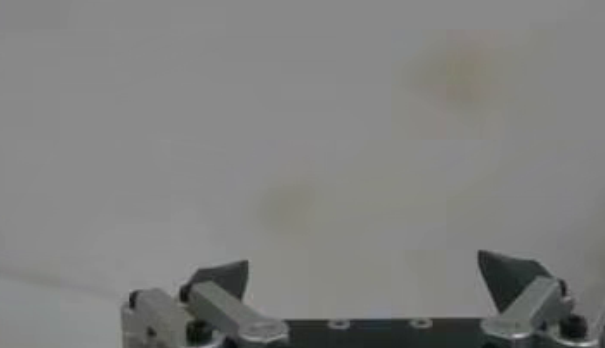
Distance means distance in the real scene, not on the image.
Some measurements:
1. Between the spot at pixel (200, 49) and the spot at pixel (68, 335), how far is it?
312 mm
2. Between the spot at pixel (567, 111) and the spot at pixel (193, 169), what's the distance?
419 mm
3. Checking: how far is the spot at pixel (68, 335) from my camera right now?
556 mm
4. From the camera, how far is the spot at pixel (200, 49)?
617 mm
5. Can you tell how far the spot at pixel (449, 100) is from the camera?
612 mm
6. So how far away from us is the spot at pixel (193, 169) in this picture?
637 mm
